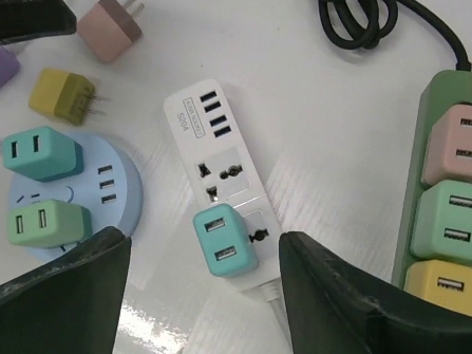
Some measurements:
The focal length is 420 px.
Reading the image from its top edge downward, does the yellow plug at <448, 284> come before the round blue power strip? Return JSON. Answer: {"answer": "no"}
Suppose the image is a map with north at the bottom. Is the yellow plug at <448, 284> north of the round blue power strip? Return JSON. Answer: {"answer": "yes"}
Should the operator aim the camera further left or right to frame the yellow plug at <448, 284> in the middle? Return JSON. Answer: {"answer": "right"}
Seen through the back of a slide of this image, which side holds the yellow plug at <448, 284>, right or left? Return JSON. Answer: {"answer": "left"}
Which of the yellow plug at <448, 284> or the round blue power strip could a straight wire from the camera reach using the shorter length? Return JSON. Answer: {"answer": "the yellow plug"}
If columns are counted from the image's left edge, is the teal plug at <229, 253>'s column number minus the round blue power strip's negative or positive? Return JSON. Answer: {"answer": "positive"}
